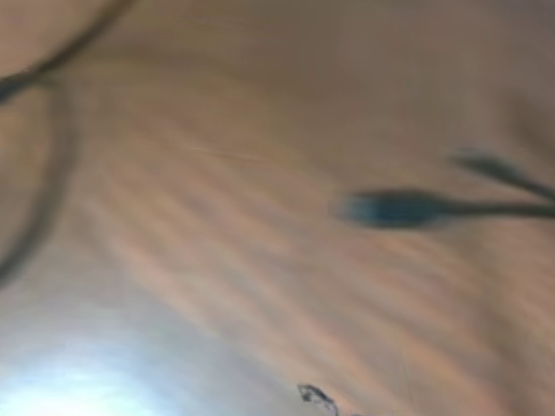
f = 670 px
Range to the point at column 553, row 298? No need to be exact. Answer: Roughly 296 mm.
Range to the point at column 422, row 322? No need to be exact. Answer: Roughly 299 mm.
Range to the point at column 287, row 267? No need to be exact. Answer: Roughly 309 mm.
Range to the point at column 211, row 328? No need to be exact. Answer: Roughly 307 mm.
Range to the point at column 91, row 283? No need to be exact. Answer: Roughly 317 mm.
